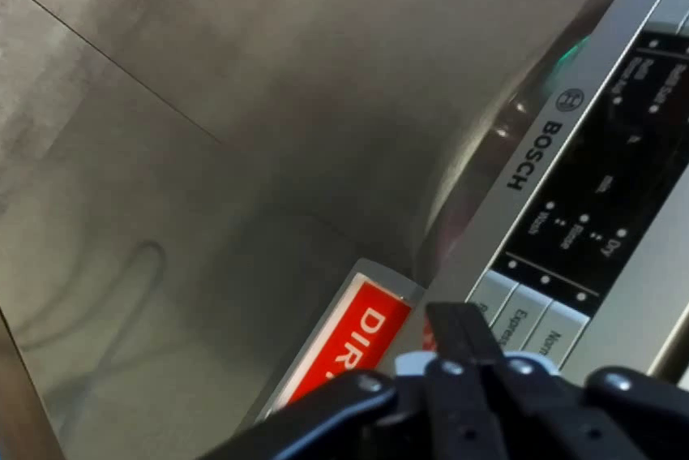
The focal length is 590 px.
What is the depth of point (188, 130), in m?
0.504
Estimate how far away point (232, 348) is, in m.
0.342
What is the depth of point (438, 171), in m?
0.303
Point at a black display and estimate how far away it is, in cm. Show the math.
Location: (613, 177)
Edge pixels: (576, 130), (671, 189)
Apparent size = √((671 - 576)² + (189 - 130)²) = 112 px
Actual size ≈ 4.6 cm
Depth = focal length × actual size / apparent size = 590 × 4.6 / 112 = 24.2 cm
